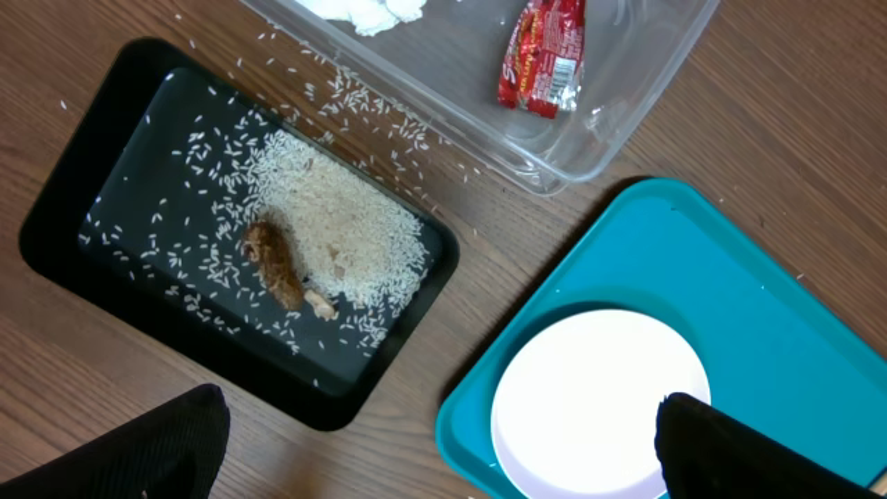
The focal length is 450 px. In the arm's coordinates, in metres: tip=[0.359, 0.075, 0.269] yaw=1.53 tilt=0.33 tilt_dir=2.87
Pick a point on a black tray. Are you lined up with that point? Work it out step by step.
Black tray: at (118, 172)
Where the gripper would land: (419, 248)
Error right in the picture ≈ -0.229 m
Error up in the picture ≈ 0.058 m
Picture right, in the arm's axes = (cos(yaw), sin(yaw)) = (cos(1.53), sin(1.53)) = (0.041, 0.999)
Picture up, in the arm's axes = (-sin(yaw), cos(yaw)) = (-0.999, 0.041)
Move = error right × picture right + error up × picture up = -0.229 × (0.041, 0.999) + 0.058 × (-0.999, 0.041) = (-0.067, -0.226) m
Goal = tip + move = (0.359, 0.075) + (-0.067, -0.226) = (0.292, -0.151) m
Distance to move = √((-0.067)² + (-0.226)²) = 0.236 m
Lined up (within 0.02 m)? 0.236 ≥ 0.02, so no
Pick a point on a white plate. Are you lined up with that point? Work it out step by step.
White plate: at (589, 379)
Where the gripper would land: (419, 248)
Error right in the picture ≈ 0.147 m
Error up in the picture ≈ -0.114 m
Picture right, in the arm's axes = (cos(yaw), sin(yaw)) = (cos(1.53), sin(1.53)) = (0.041, 0.999)
Picture up, in the arm's axes = (-sin(yaw), cos(yaw)) = (-0.999, 0.041)
Move = error right × picture right + error up × picture up = 0.147 × (0.041, 0.999) + (-0.114) × (-0.999, 0.041) = (0.120, 0.142) m
Goal = tip + move = (0.359, 0.075) + (0.120, 0.142) = (0.479, 0.217) m
Distance to move = √(0.120² + 0.142²) = 0.186 m
Lined up (within 0.02 m)? 0.186 ≥ 0.02, so no
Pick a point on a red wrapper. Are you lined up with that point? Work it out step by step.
Red wrapper: at (546, 46)
Where the gripper would land: (419, 248)
Error right in the picture ≈ 0.090 m
Error up in the picture ≈ 0.148 m
Picture right, in the arm's axes = (cos(yaw), sin(yaw)) = (cos(1.53), sin(1.53)) = (0.041, 0.999)
Picture up, in the arm's axes = (-sin(yaw), cos(yaw)) = (-0.999, 0.041)
Move = error right × picture right + error up × picture up = 0.090 × (0.041, 0.999) + 0.148 × (-0.999, 0.041) = (-0.144, 0.096) m
Goal = tip + move = (0.359, 0.075) + (-0.144, 0.096) = (0.215, 0.171) m
Distance to move = √((-0.144)² + 0.096²) = 0.173 m
Lined up (within 0.02 m)? 0.173 ≥ 0.02, so no
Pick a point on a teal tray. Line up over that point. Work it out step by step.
Teal tray: at (663, 262)
Where the gripper would land: (419, 248)
Error right in the picture ≈ 0.206 m
Error up in the picture ≈ -0.013 m
Picture right, in the arm's axes = (cos(yaw), sin(yaw)) = (cos(1.53), sin(1.53)) = (0.041, 0.999)
Picture up, in the arm's axes = (-sin(yaw), cos(yaw)) = (-0.999, 0.041)
Move = error right × picture right + error up × picture up = 0.206 × (0.041, 0.999) + (-0.013) × (-0.999, 0.041) = (0.021, 0.205) m
Goal = tip + move = (0.359, 0.075) + (0.021, 0.205) = (0.380, 0.280) m
Distance to move = √(0.021² + 0.205²) = 0.206 m
Lined up already (within 0.02 m)? 0.206 ≥ 0.02, so no
